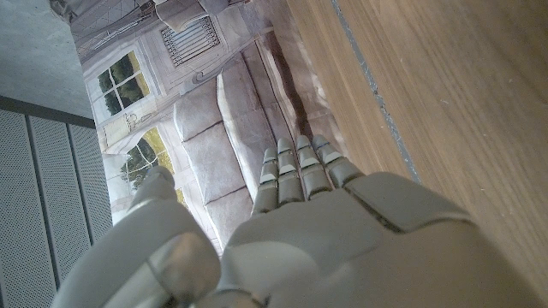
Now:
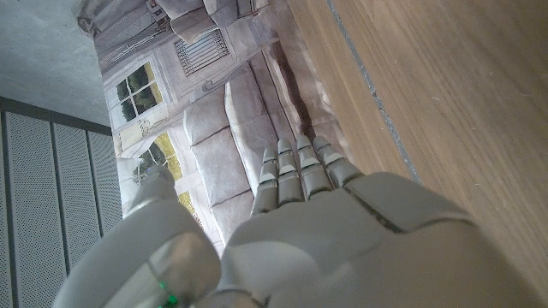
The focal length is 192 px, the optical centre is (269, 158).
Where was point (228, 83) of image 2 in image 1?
[220, 75]
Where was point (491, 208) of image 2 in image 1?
[495, 213]
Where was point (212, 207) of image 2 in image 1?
[207, 204]
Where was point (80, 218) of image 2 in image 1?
[66, 215]
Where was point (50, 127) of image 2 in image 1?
[26, 119]
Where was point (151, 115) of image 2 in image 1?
[138, 109]
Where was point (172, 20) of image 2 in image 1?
[157, 4]
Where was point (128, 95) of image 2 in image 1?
[112, 87]
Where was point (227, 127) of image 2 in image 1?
[220, 121]
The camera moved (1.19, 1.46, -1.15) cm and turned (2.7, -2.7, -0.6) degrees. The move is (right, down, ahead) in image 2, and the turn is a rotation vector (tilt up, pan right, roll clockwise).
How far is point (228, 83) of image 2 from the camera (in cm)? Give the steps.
Match in image 1: (220, 75)
Lens distortion: small, but non-square pixels can throw off triangulation
Depth by eye ≈ 61.3 cm
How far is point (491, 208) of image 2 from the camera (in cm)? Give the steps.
Match in image 1: (495, 213)
Lens distortion: small
Without the rotation = (495, 213) rotated by (-2.7, 2.7, 0.6) degrees = (521, 229)
Disparity in x = 521 − 491 = 30 px
Pixels from centre = 521 − 269 = 252 px
Depth = (focal length × move right − pixels from centre × move ahead) ÷ disparity = (192 × 1.19 − 252 × (-1.15)) ÷ 30 = (228.48 − (-289.8)) ÷ 30 = 518.28 ÷ 30 = 17.3 cm
